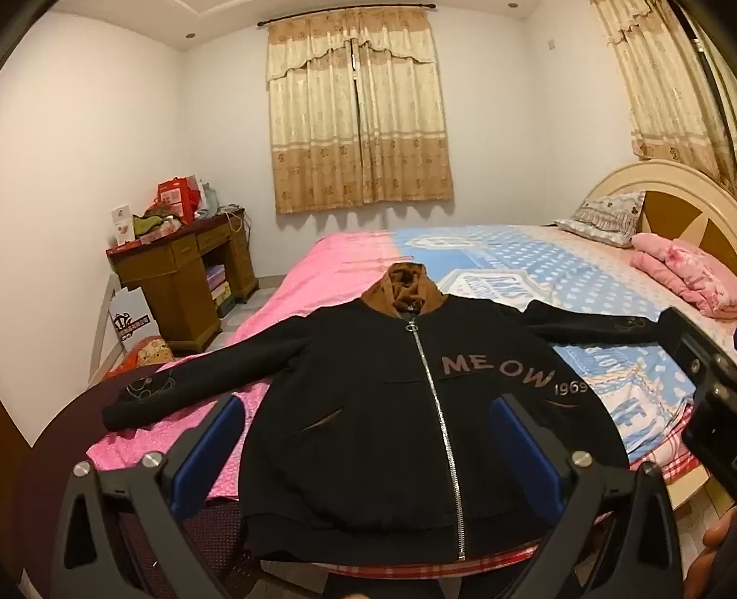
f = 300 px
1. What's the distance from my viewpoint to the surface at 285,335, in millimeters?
About 531 mm.
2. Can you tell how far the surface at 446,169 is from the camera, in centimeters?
About 212.6 cm.
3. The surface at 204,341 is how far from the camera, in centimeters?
About 165.0 cm.
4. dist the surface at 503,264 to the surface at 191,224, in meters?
About 1.854 m.
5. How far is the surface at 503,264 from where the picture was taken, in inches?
About 35.5 in.
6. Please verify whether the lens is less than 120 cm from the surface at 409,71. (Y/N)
N.
